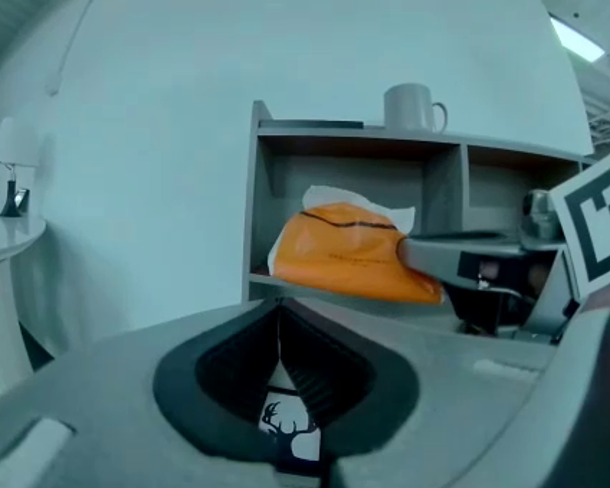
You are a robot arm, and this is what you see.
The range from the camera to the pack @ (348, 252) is 19.9 centimeters.
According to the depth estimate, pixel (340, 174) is 40.8 centimeters from the camera.
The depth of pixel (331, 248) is 20.1 centimeters.
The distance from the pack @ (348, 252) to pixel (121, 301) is 66.2 centimeters.
